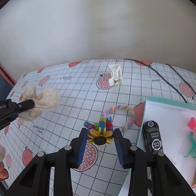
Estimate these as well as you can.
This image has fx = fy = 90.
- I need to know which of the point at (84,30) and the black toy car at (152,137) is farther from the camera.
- The more distant is the point at (84,30).
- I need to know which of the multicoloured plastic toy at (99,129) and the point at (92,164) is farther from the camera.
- The more distant is the point at (92,164).
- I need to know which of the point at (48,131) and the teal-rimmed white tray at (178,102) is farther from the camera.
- The more distant is the point at (48,131).
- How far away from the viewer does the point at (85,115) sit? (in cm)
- Depth: 22.2 cm.
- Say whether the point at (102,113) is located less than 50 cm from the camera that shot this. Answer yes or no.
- yes
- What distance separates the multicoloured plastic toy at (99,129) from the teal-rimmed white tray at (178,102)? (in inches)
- Best guess: 7.0 in.
